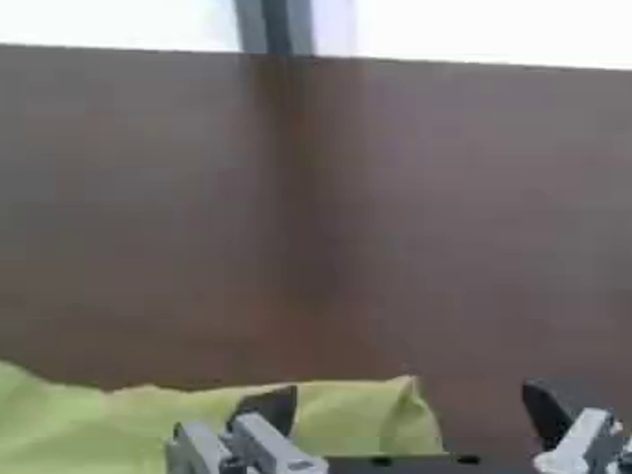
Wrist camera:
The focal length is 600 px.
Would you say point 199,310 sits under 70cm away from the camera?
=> Yes.
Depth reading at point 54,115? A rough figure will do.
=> The depth of point 54,115 is 55cm.
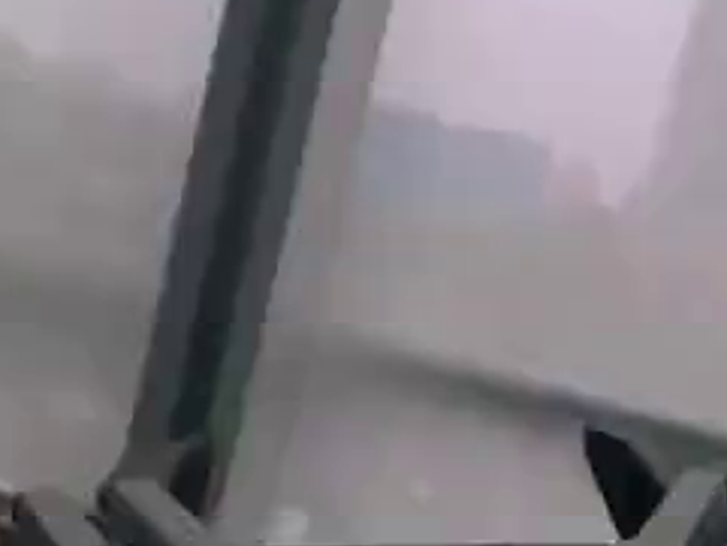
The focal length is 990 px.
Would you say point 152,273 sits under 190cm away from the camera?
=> Yes.
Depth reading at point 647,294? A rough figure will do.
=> The depth of point 647,294 is 85cm.
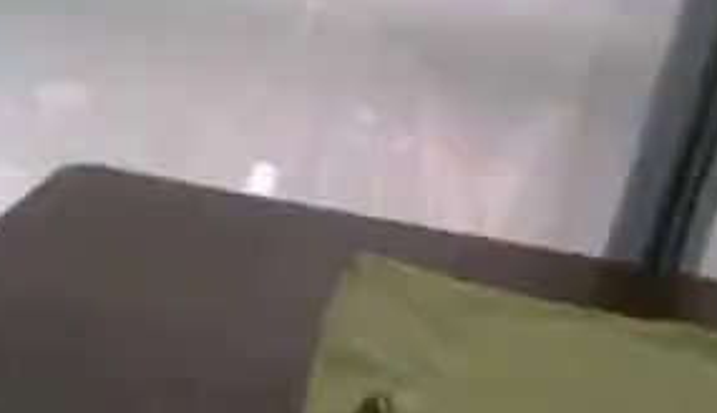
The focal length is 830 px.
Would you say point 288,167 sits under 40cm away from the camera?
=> No.
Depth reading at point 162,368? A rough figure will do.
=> The depth of point 162,368 is 44cm.
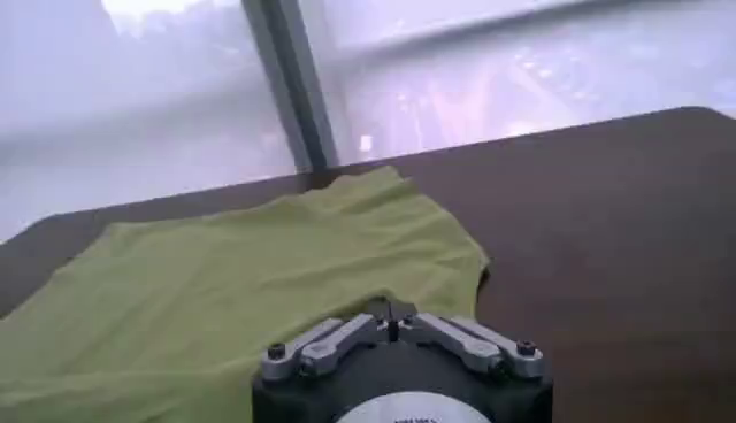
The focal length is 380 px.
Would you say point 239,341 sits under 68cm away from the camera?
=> Yes.
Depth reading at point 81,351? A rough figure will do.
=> The depth of point 81,351 is 39cm.
